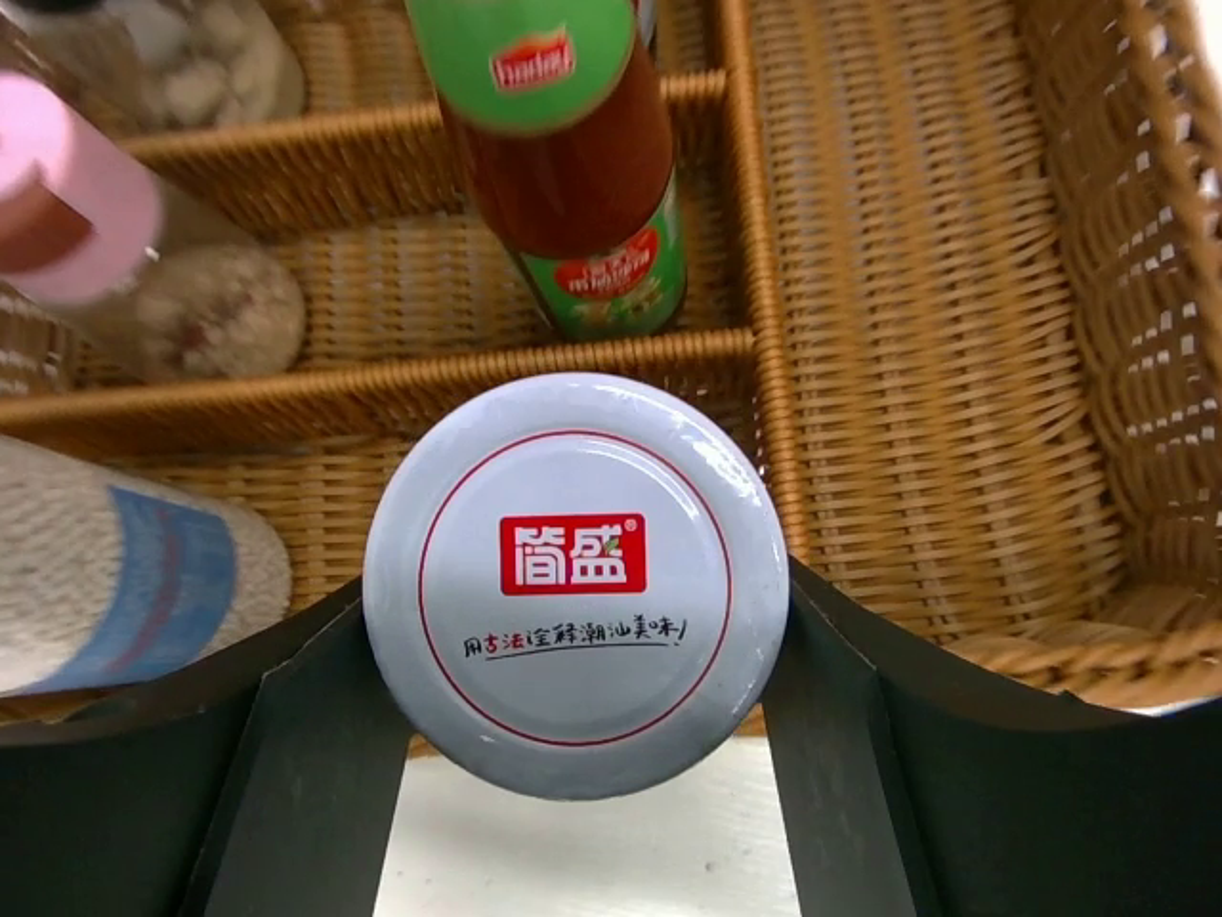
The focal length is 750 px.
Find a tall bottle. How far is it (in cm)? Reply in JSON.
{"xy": [554, 109], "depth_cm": 14.2}
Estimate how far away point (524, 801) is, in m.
0.25
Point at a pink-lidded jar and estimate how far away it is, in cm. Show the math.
Location: (117, 253)
Opposite edges: (67, 325), (169, 185)
Apparent size = √((169 − 67)² + (325 − 185)²) = 173 px
Actual size ≈ 4.9 cm
Depth = focal length × actual size ÷ apparent size = 750 × 4.9 ÷ 173 = 21.2 cm
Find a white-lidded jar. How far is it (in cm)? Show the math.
Location: (579, 574)
Opposite edges: (363, 586), (787, 586)
Apparent size = 787 − 363 = 424 px
Actual size ≈ 5.9 cm
Depth = focal length × actual size ÷ apparent size = 750 × 5.9 ÷ 424 = 10.4 cm
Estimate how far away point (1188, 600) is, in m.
0.20
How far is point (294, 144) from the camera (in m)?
0.24
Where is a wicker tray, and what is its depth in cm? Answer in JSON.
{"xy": [948, 304], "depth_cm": 25.5}
